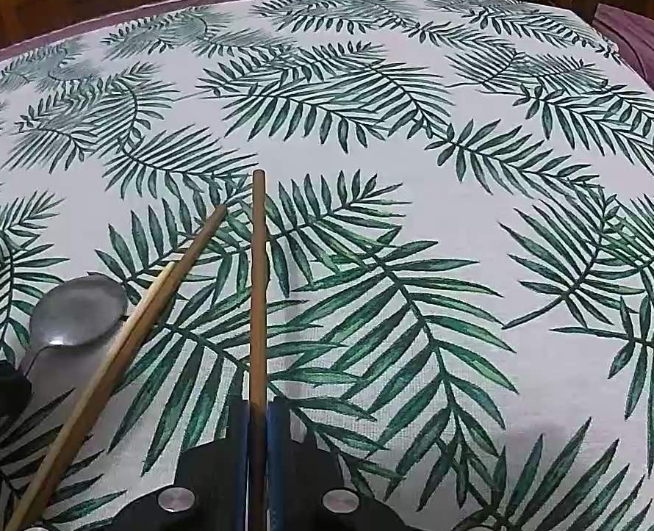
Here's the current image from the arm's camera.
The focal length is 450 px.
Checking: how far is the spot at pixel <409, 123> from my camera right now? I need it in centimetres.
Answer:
27.9 cm
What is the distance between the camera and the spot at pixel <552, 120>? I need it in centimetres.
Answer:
27.9 cm
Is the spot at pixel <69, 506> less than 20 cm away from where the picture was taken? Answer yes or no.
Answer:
Yes
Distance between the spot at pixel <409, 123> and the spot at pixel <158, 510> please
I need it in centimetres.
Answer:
26.5 cm
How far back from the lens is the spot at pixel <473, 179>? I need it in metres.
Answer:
0.239 m
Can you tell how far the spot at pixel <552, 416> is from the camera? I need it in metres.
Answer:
0.149 m
